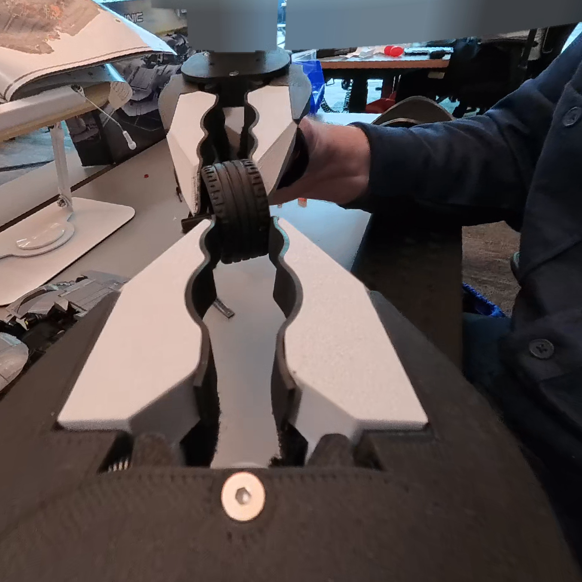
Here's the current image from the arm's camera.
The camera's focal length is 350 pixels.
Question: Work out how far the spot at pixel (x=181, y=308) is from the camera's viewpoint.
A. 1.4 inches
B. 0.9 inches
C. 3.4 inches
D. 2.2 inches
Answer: C

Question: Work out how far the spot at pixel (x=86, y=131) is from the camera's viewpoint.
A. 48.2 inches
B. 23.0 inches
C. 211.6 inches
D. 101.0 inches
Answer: B

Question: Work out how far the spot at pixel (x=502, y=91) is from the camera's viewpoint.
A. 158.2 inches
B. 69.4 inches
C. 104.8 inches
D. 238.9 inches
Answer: B

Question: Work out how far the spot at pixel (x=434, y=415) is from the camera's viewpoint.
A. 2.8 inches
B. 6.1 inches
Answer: A

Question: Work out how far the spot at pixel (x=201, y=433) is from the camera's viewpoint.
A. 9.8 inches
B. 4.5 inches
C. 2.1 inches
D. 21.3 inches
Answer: A

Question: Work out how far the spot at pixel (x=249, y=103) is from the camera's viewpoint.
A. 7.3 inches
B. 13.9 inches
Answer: A

